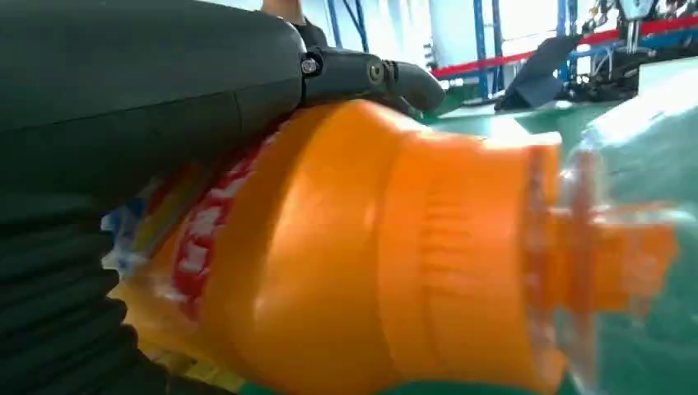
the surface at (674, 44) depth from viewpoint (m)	1.7
